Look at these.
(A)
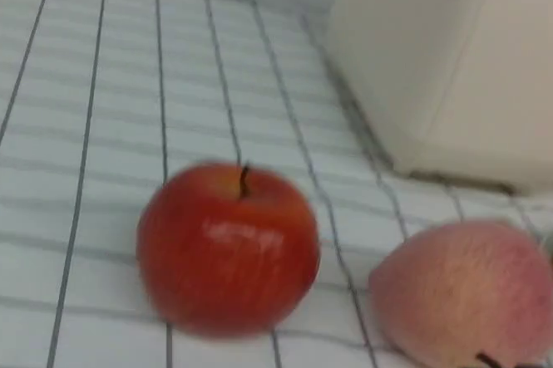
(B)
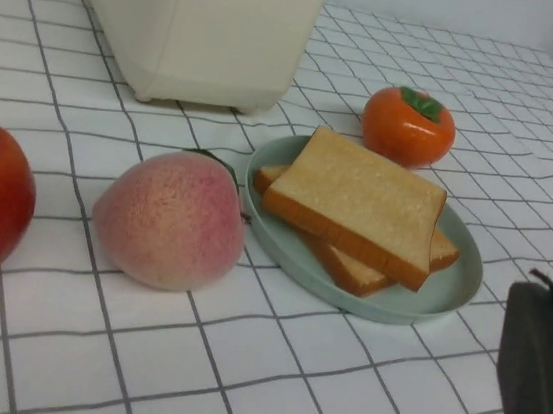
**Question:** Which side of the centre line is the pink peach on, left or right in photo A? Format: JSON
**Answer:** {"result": "right"}

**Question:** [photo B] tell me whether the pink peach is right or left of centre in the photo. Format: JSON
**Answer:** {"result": "left"}

